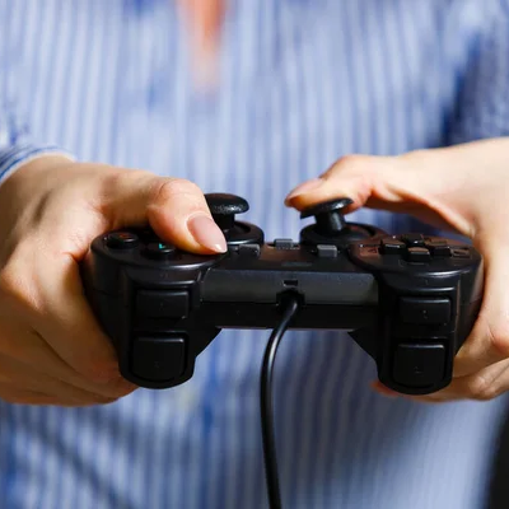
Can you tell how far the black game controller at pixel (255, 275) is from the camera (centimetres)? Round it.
roughly 51 cm
